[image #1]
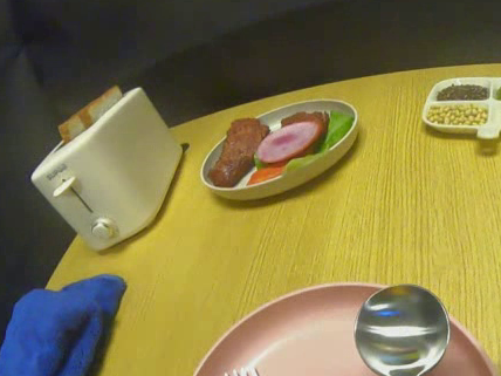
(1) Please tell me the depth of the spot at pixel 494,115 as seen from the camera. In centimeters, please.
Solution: 36.7
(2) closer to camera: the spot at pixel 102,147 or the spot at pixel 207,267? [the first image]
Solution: spot at pixel 207,267
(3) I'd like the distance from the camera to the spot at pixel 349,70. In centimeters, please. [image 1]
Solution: 65.2
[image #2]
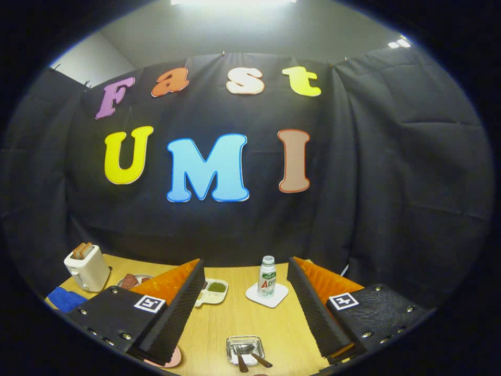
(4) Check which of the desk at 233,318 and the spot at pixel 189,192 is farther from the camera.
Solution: spot at pixel 189,192
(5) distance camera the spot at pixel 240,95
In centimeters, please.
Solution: 66.6
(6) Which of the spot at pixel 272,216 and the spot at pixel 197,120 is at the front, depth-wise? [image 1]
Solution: spot at pixel 272,216
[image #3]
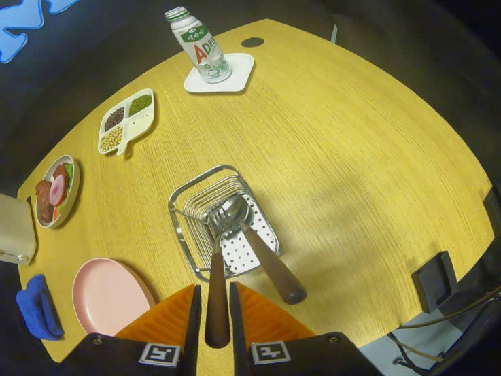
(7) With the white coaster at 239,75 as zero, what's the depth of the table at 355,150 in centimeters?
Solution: -9.1
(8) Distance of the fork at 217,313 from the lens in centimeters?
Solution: 10.1
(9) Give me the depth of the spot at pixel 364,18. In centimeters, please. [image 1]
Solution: 57.6
